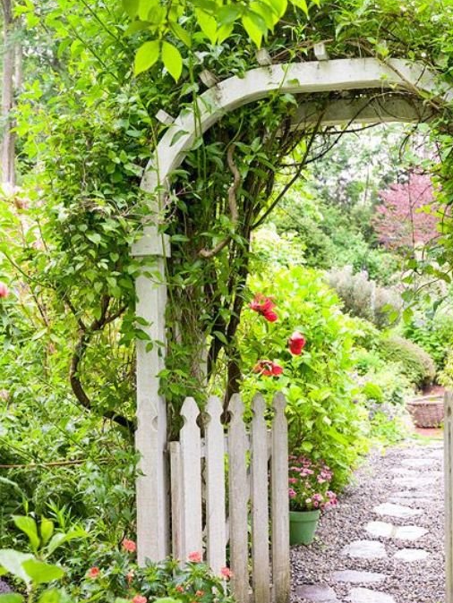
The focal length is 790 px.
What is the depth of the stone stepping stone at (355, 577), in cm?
401.6
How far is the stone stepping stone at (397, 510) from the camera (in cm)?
533.0
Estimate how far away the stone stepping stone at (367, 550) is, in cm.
446.9
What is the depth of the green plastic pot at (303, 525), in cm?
450.0
